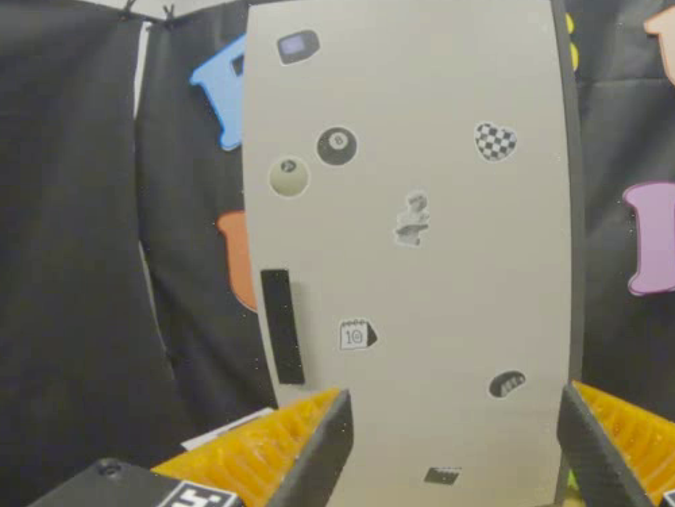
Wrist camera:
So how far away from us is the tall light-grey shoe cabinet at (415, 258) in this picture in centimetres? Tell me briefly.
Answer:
47.5 cm from the camera.
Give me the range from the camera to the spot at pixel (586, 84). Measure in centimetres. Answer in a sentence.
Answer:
That's 83.3 cm.
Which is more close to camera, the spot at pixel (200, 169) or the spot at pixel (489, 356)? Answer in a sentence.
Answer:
That's the spot at pixel (489, 356).
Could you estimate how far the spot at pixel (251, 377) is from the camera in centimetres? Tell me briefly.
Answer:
About 120.8 cm from the camera.
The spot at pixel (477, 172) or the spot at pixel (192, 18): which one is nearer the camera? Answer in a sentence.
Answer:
The spot at pixel (477, 172) is nearer.
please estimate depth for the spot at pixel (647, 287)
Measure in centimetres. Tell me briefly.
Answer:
86.1 cm.
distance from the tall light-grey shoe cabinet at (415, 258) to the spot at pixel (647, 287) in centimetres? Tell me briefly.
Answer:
roughly 75.3 cm
